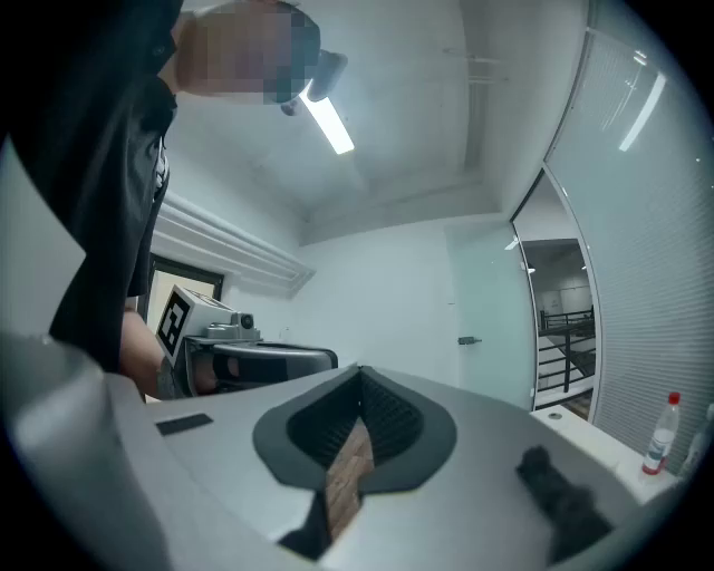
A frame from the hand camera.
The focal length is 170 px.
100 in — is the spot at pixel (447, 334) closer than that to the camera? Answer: Yes.
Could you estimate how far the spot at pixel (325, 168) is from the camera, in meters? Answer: 2.256
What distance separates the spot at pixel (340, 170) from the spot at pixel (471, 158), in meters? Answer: 2.090
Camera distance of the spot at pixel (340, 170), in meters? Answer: 2.303
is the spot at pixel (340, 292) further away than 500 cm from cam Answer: No.
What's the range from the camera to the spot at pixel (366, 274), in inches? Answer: 88.6
